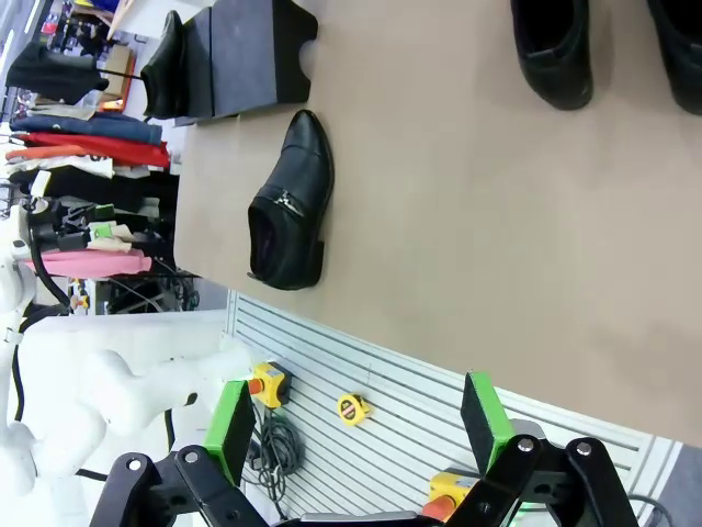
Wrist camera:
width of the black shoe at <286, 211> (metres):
0.10
